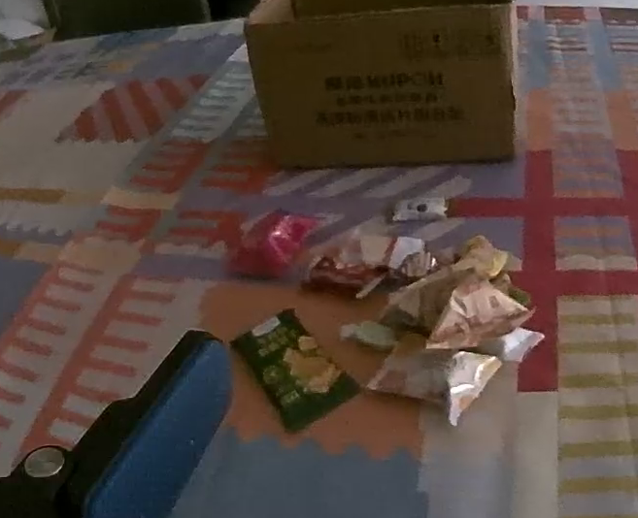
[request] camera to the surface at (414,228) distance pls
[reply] 0.483 m.
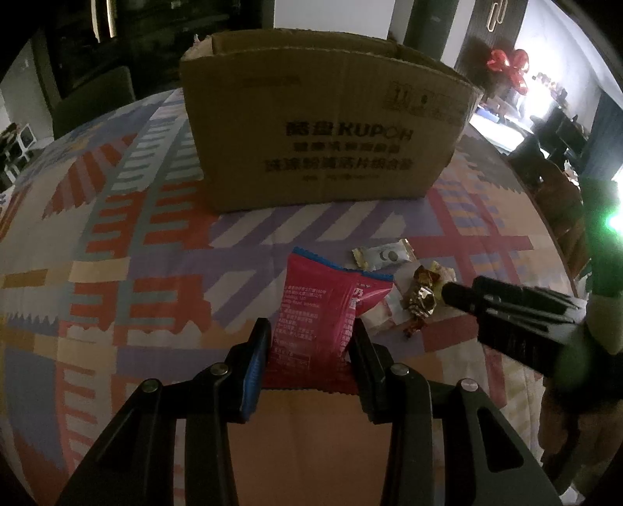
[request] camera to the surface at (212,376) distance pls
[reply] 0.072 m.
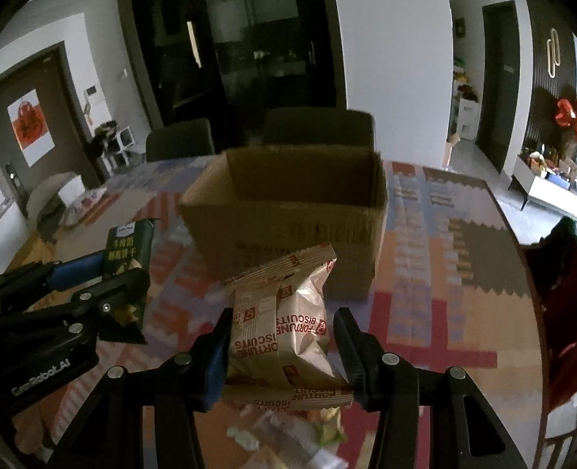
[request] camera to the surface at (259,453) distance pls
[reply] 0.172 m.
